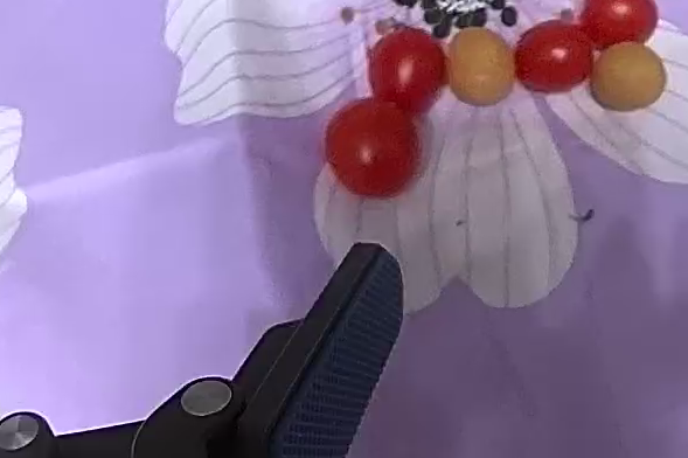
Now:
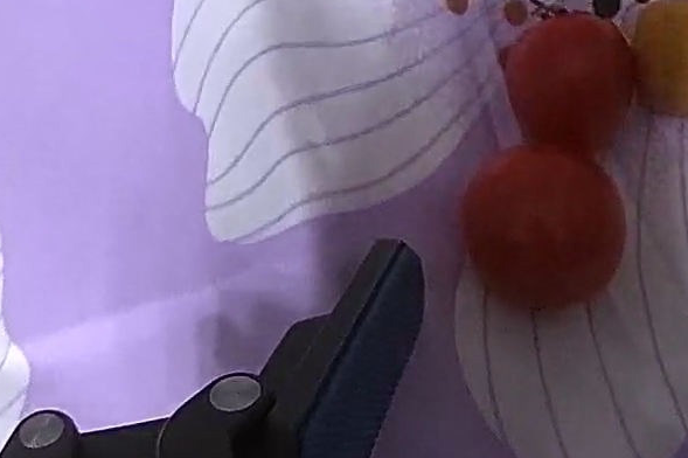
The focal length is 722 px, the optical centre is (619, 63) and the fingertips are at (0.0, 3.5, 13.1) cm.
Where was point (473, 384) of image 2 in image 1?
[321, 232]
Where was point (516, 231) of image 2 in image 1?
[357, 150]
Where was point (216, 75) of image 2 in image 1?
[194, 32]
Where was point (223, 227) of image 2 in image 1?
[185, 117]
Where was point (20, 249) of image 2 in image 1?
[35, 127]
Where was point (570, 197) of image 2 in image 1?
[393, 137]
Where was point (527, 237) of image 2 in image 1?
[363, 155]
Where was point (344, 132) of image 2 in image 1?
[267, 74]
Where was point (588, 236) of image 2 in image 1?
[400, 162]
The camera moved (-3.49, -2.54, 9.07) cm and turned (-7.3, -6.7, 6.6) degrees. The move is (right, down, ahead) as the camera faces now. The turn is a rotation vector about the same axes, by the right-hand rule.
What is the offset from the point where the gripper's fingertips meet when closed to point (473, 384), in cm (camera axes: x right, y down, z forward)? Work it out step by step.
In image 1: (321, 232)
Lens distortion: significant, but it mostly cancels in the depth
With the camera's turn undone = (321, 232) rotated by (7.3, 6.7, -6.6) degrees = (436, 159)
Disparity in y = 159 − 384 = -225 px
Pixels from centre = 159 − 63 = 96 px
Depth = (focal length × move down − pixels from centre × move ahead) / disparity = (722 × (-2.54) − 96 × 9.07) / (-225) = (-1833.88 − 870.72) / (-225) = -2704.6 / (-225) = 12.0 cm
Right of the camera ≈ -2.6 cm
Down from the camera ≈ 5.8 cm
From the fingertips = (right, down, depth) − fingertips = (-2.6, 5.8, 12.0) − (0.0, 3.5, 13.1) = (-2.6, 2.3, -1.1) cm
Between the fingers? no
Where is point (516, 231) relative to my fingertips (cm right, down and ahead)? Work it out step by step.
In image 1: (357, 150)
Lens distortion: significant, but it mostly cancels in the depth
With the camera's turn undone = (357, 150) rotated by (7.3, 6.7, -6.6) degrees = (457, 80)
Disparity in y = 80 − 231 = -151 px
Pixels from centre = 80 − 63 = 17 px
Depth = (focal length × move down − pixels from centre × move ahead) / disparity = (722 × (-2.54) − 17 × 9.07) / (-151) = (-1833.88 − 154.19) / (-151) = -1988.07 / (-151) = 13.2 cm
Right of the camera = (x − centre x) × depth / focal length = (516 − 619) × 13.2 / 722 = -1.9 cm
Down from the camera = (y − centre y) × depth / focal length = (231 − 63) × 13.2 / 722 = 3.1 cm
From the fingertips = (right, down, depth) − fingertips = (-1.9, 3.1, 13.2) − (0.0, 3.5, 13.1) = (-1.9, -0.4, 0.1) cm
Between the fingers? yes
